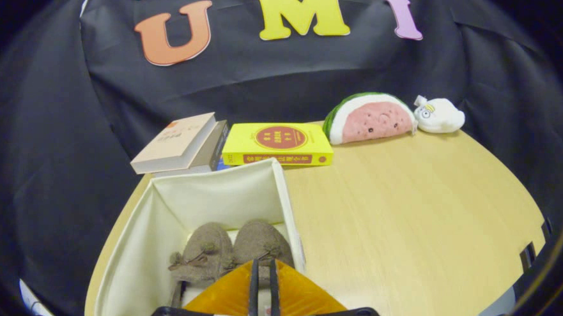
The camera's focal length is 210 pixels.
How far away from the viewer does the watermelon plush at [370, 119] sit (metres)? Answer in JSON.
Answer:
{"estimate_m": 0.523}
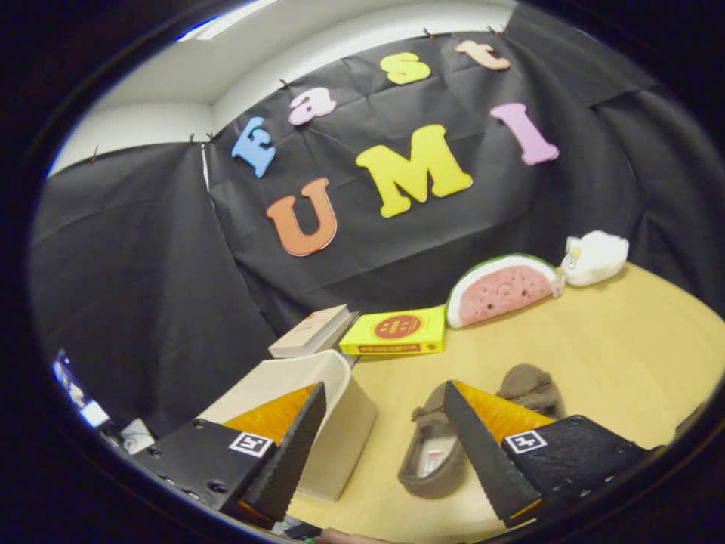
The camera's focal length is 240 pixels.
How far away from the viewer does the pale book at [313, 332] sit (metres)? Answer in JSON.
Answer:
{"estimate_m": 0.646}
